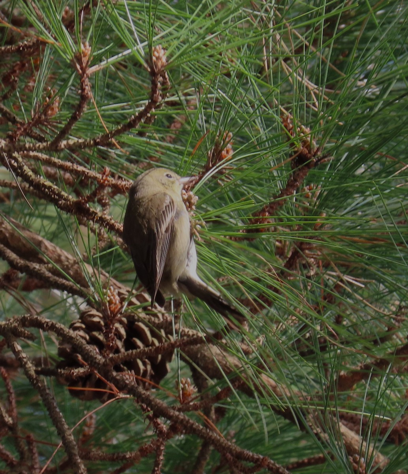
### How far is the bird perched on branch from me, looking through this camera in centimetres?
51.9 cm

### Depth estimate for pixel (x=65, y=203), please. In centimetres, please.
45.9 cm

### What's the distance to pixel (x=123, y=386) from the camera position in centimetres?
48.2 cm

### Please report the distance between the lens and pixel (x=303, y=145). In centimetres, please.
45.3 cm

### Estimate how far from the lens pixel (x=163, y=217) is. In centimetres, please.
51.4 cm

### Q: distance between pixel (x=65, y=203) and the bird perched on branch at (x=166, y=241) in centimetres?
8.4 cm

